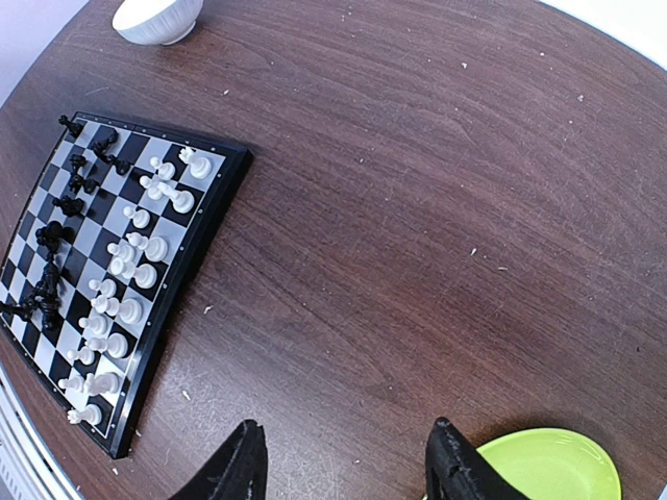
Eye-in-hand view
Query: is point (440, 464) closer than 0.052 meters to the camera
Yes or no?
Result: no
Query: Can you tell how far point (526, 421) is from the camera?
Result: Close to 0.192 meters.
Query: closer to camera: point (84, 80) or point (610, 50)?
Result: Point (610, 50) is closer.
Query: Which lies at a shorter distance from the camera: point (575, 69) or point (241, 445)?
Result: I'd say point (241, 445).
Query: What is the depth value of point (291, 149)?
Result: I'd estimate 0.277 meters.
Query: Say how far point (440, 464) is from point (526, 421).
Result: About 0.160 meters, straight-line.
